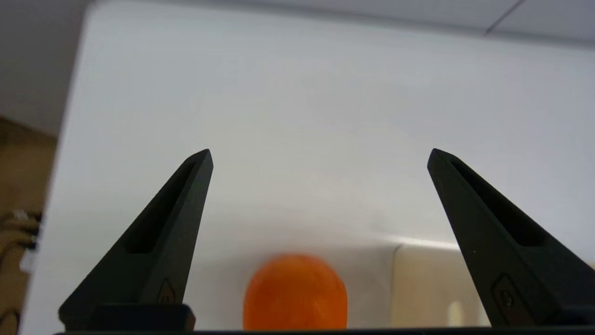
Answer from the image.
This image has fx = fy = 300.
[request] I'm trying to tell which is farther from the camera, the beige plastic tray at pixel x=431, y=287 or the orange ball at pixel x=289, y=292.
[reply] When the beige plastic tray at pixel x=431, y=287 and the orange ball at pixel x=289, y=292 are compared by camera distance, the farther is the beige plastic tray.
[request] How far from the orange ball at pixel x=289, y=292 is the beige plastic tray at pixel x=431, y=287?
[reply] Going straight from the beige plastic tray at pixel x=431, y=287 to the orange ball at pixel x=289, y=292 covers 147 mm.
